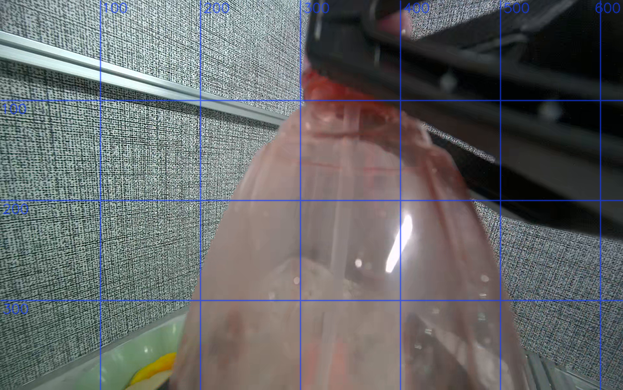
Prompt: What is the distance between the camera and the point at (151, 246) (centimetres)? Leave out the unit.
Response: 45.3

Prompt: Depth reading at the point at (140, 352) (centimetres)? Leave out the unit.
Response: 36.2

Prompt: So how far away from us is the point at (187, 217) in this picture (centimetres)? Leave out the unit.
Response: 50.5

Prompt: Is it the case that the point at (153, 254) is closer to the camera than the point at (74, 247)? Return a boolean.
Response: False

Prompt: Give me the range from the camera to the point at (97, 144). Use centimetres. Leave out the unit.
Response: 35.6

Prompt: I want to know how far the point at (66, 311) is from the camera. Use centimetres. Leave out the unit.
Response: 36.8

